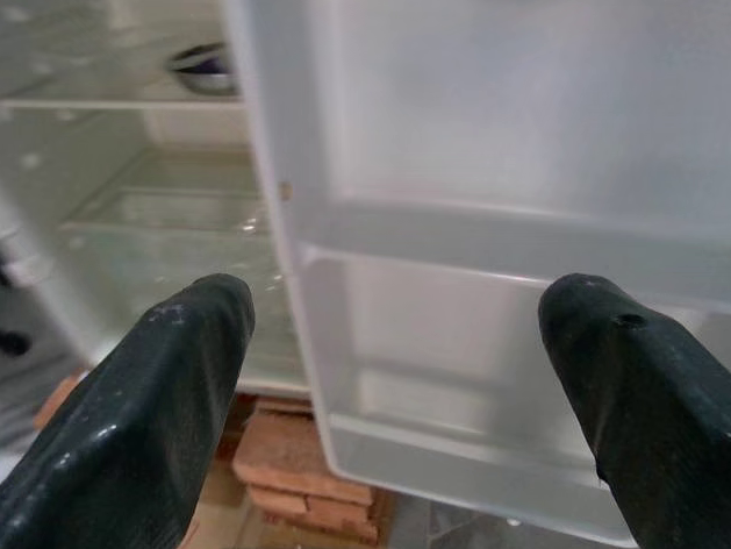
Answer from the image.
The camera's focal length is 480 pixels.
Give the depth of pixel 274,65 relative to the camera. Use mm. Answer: Roughly 275mm.
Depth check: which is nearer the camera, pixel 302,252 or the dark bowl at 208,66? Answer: Pixel 302,252.
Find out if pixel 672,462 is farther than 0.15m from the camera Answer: No.
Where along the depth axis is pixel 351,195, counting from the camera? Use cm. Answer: Roughly 36.2cm.
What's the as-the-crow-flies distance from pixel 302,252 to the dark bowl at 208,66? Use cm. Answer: Roughly 30.3cm.
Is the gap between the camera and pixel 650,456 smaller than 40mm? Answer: No.
